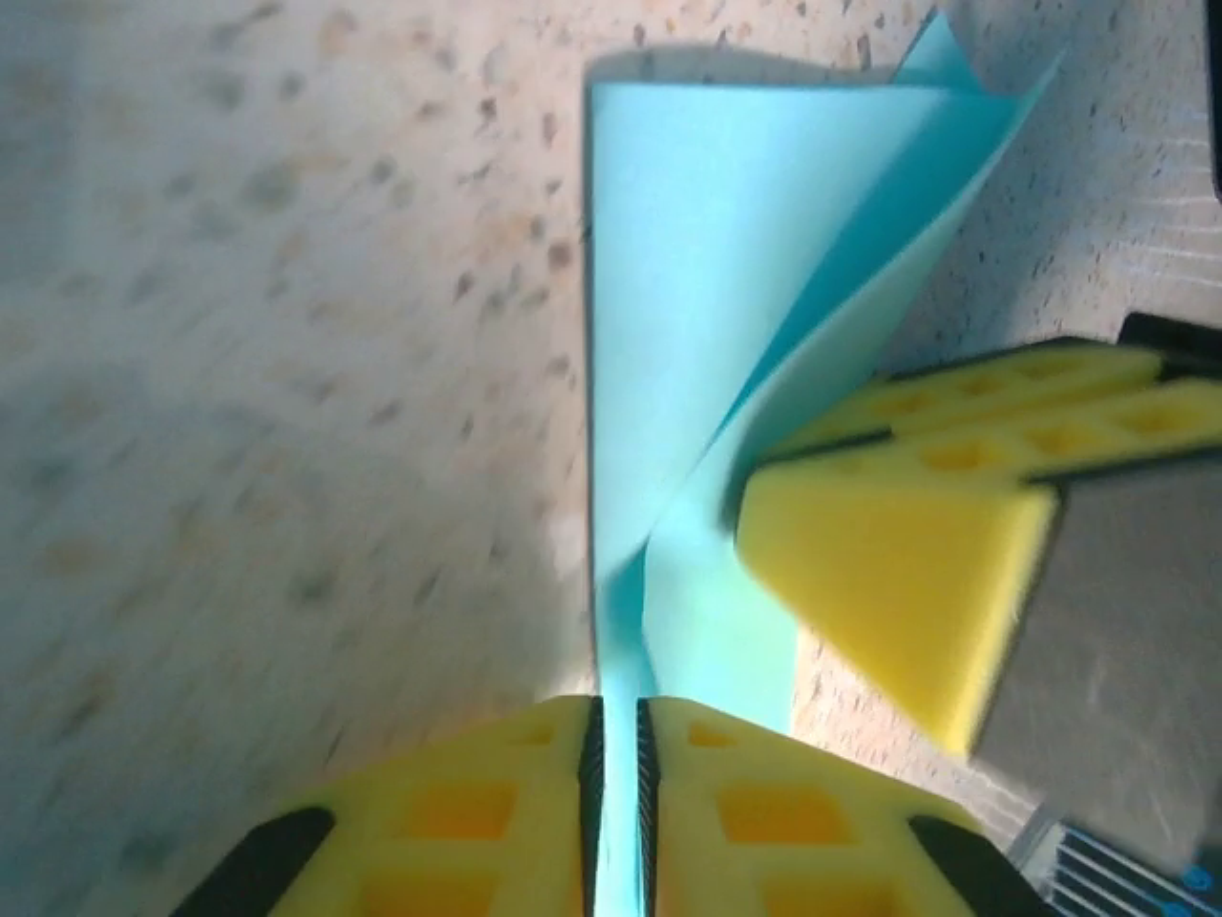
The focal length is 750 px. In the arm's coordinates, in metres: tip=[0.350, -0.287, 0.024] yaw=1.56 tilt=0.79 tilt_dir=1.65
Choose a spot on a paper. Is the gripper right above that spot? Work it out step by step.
Paper: at (774, 224)
Where the gripper would land: (567, 691)
Offset right in the image ~ 0.036 m
Offset up in the image ~ 0.058 m
Image right, in the arm's axes = (cos(yaw), sin(yaw)) = (cos(1.56), sin(1.56)) = (0.011, 1.000)
Image up, in the arm's axes = (-sin(yaw), cos(yaw)) = (-1.000, 0.011)
Move = offset right * image right + offset up * image up = 0.036 * (0.011, 1.000) + 0.058 * (-1.000, 0.011) = (-0.058, 0.037) m
Target = tip + move = (0.350, -0.287) + (-0.058, 0.037) = (0.292, -0.250) m
Distance to move = sqrt((-0.058)**2 + 0.037**2) = 0.069 m
Lined up (within 0.02 m)? 0.069 >= 0.02, so no
